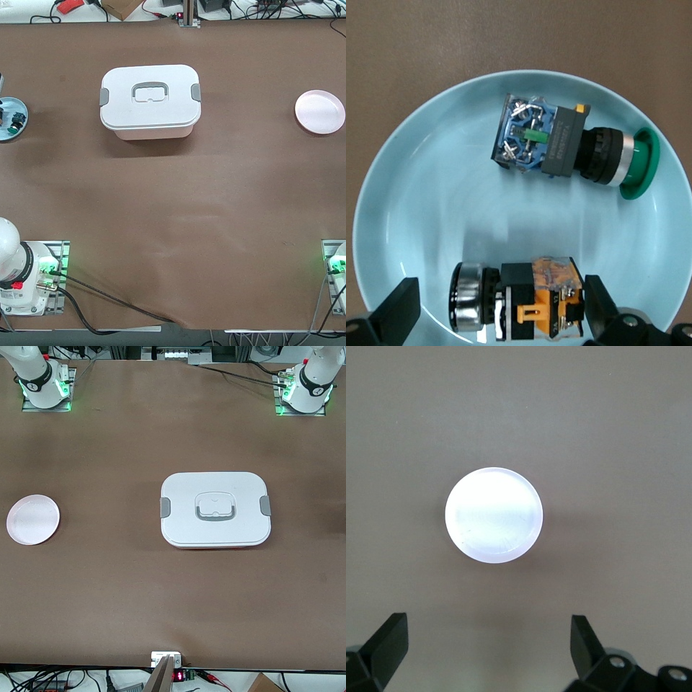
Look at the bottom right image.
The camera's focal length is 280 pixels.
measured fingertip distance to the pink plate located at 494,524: 388 millimetres
